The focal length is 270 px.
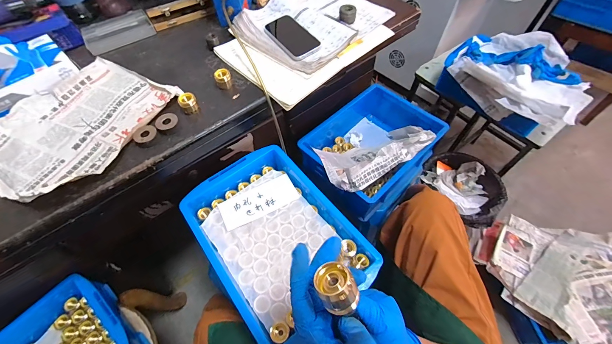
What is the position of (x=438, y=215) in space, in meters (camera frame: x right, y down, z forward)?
(0.255, 0.084, 0.516)

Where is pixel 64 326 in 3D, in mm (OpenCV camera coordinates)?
(-511, 328, 568)

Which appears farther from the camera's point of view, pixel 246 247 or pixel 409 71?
pixel 409 71

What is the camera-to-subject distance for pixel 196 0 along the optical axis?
680 millimetres

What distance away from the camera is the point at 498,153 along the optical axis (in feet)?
4.407

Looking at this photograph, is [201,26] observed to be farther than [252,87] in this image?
Yes

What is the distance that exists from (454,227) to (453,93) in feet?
1.935

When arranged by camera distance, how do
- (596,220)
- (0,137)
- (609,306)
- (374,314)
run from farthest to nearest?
(596,220) → (609,306) → (0,137) → (374,314)

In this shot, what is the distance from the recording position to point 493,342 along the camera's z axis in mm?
437

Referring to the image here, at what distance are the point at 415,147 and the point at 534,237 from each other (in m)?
0.696

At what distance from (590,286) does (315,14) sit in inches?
45.38

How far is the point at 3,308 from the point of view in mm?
592

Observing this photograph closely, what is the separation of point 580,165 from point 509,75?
818mm

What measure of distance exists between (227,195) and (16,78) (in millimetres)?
439

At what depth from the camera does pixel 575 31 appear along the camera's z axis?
1.273 m

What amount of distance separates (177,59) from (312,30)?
0.314 m

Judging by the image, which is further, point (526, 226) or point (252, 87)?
point (526, 226)

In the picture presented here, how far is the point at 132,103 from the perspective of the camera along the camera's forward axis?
1.763ft

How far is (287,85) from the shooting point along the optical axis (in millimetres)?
555

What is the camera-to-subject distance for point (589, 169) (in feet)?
4.128

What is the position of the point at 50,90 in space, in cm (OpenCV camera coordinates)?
(-50.5, -16.1, 53.1)

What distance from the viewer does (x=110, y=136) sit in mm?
494

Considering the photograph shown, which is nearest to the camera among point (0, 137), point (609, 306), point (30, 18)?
point (0, 137)
